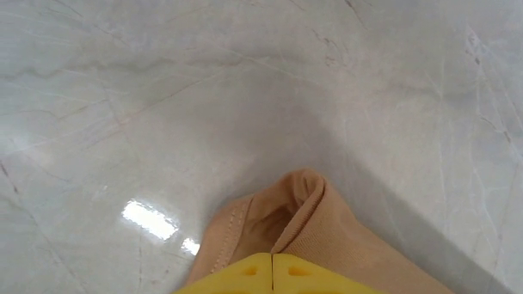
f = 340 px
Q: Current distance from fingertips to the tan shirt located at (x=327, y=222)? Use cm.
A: about 3 cm
